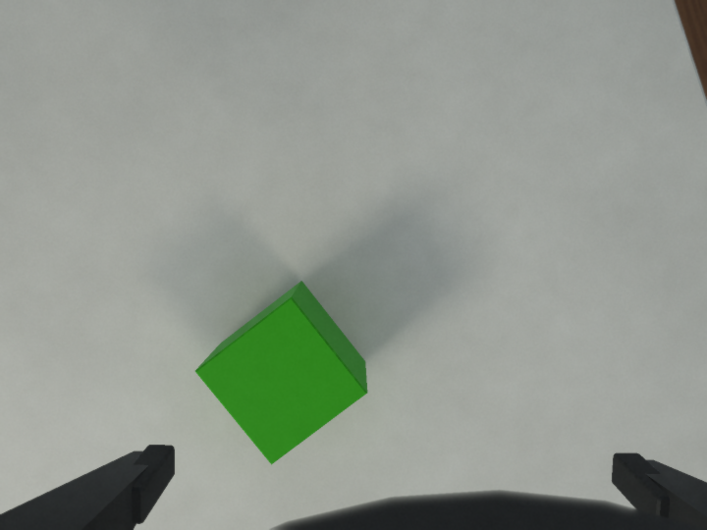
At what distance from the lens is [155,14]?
25.4cm

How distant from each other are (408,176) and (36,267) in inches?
6.40

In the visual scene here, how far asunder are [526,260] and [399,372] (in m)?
0.07

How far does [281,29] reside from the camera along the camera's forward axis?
25.4cm

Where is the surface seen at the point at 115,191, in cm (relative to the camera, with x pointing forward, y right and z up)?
(26.2, -10.0, 3.1)

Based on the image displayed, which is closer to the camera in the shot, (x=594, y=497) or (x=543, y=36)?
(x=543, y=36)

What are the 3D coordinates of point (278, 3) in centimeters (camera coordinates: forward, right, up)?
(25.3, -3.1, 10.6)

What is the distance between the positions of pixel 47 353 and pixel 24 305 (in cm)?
2.3

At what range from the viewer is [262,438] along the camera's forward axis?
0.23 metres

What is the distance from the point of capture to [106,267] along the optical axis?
265 mm

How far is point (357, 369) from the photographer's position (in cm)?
24.0

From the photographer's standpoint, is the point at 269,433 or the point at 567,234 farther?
the point at 567,234

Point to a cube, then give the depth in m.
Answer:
(286, 373), 0.224 m

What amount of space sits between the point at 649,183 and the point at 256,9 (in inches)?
7.00

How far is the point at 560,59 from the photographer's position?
25.6 centimetres

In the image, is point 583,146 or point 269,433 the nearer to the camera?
point 269,433

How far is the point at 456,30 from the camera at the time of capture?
0.835 feet

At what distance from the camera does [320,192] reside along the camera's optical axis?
0.26 m
